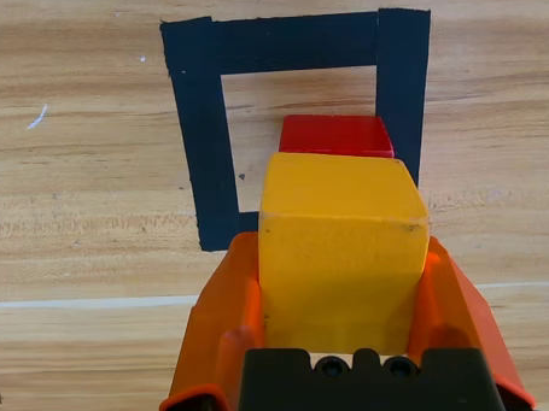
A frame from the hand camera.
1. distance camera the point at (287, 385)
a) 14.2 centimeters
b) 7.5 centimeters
b) 7.5 centimeters
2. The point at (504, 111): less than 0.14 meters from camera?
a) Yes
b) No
b) No
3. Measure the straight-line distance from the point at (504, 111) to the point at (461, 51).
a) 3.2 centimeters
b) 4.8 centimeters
a) 3.2 centimeters
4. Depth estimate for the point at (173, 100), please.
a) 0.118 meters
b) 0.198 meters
b) 0.198 meters
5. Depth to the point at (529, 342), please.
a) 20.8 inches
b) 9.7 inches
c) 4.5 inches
b) 9.7 inches
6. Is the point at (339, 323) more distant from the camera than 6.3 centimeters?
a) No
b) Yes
b) Yes
